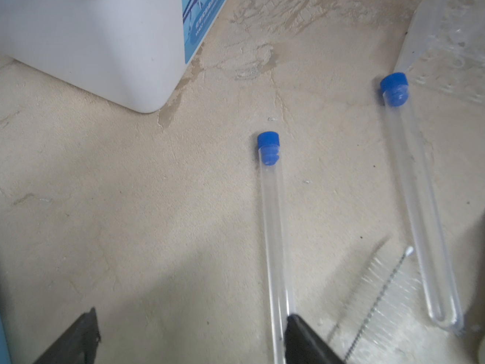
true distance the spot at pixel x=61, y=123 to the spot at pixel x=136, y=305 = 15 cm
the spot at pixel x=361, y=321 distance from viewpoint = 17 cm
the spot at pixel x=319, y=233 distance to camera = 18 cm
sensor-to-spot at pixel x=41, y=269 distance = 15 cm
depth reading for the spot at pixel x=159, y=191 = 18 cm
the spot at pixel x=61, y=123 depth (from camera) = 19 cm
depth to the spot at pixel x=160, y=49 = 15 cm
